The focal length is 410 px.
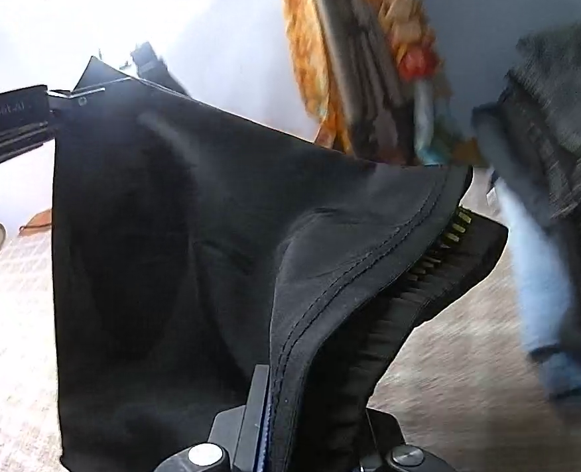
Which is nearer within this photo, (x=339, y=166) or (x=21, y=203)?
(x=339, y=166)

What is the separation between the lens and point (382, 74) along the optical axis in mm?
350

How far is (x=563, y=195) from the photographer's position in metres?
0.14

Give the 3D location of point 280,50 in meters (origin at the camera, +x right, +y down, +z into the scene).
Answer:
(-0.012, -0.204, 0.416)

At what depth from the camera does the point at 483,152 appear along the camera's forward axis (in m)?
0.31

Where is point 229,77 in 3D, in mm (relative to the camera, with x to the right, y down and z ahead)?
(-72, -188, 456)

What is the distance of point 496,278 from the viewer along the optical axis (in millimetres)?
256

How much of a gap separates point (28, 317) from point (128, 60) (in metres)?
0.31

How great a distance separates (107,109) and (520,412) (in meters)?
0.28

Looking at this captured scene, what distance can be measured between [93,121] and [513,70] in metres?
0.28

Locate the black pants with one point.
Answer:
[188,234]

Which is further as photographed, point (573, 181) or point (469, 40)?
point (469, 40)

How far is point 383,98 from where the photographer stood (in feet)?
1.20

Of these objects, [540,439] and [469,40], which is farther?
[469,40]

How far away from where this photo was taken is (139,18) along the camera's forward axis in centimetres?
37.7

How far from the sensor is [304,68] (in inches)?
15.15

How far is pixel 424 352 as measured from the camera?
23.1cm

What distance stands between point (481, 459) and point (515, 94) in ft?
0.76
